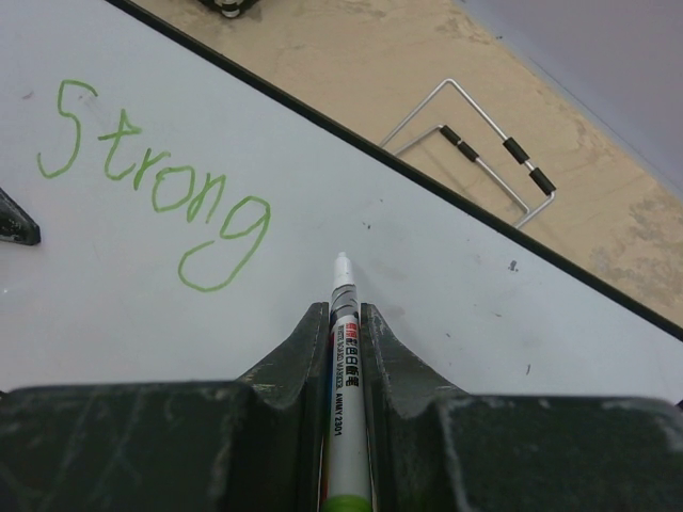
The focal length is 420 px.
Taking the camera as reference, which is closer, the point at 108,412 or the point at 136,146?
the point at 108,412

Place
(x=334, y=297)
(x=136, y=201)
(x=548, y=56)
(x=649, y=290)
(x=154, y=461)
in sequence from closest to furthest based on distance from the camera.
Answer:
(x=154, y=461) → (x=334, y=297) → (x=136, y=201) → (x=649, y=290) → (x=548, y=56)

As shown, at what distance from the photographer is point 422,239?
196 millimetres

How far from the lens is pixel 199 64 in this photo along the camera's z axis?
0.628ft

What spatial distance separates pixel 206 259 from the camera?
0.22 metres

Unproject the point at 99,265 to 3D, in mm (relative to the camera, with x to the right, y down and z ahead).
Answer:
(-143, 1, 238)

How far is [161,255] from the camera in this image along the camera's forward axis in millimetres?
226

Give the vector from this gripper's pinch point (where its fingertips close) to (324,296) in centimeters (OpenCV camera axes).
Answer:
(-1.1, -0.1, 6.5)

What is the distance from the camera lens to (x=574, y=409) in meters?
0.03

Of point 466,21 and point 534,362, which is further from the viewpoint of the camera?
point 466,21

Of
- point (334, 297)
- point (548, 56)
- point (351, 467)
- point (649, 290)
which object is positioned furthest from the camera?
point (548, 56)

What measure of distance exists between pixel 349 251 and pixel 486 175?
1.076 ft

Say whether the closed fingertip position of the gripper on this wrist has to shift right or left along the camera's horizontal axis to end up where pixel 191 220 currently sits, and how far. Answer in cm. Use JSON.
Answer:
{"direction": "left", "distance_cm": 8.1}

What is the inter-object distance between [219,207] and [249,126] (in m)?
0.04

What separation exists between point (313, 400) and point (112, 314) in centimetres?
21.5

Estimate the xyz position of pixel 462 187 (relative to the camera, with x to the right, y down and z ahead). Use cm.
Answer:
(12.6, -8.4, 46.8)

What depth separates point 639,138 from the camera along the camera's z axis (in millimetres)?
518

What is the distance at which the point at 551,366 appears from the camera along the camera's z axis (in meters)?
0.20

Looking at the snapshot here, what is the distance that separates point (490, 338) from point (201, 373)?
15.8 cm

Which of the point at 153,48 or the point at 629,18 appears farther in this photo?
the point at 629,18

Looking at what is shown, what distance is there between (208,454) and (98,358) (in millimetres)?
265

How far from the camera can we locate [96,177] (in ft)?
0.72

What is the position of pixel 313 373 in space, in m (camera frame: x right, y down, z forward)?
(-0.008, 0.023, 0.086)

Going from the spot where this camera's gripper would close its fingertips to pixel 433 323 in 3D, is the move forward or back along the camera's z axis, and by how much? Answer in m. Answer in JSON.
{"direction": "forward", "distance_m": 0.058}

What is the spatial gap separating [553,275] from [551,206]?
316mm

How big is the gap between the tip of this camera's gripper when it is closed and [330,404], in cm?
5.4

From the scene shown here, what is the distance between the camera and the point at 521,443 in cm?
3.1
